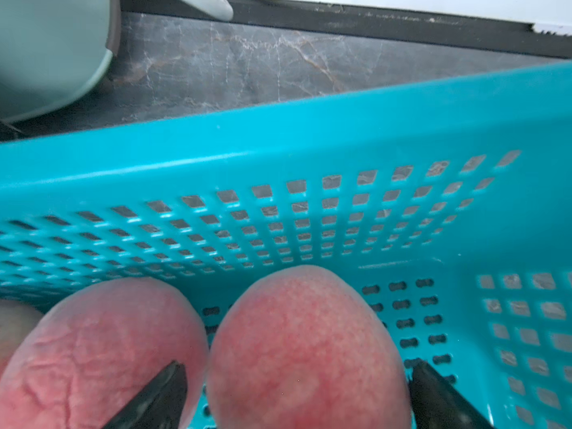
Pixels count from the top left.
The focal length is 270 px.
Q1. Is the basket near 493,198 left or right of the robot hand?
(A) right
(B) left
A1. (A) right

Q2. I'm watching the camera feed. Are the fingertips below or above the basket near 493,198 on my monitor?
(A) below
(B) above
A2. (A) below

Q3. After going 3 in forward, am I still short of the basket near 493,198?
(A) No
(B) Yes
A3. (A) No

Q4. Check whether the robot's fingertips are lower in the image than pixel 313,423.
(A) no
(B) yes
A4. (A) no

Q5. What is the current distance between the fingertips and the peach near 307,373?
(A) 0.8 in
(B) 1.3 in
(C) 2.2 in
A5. (A) 0.8 in

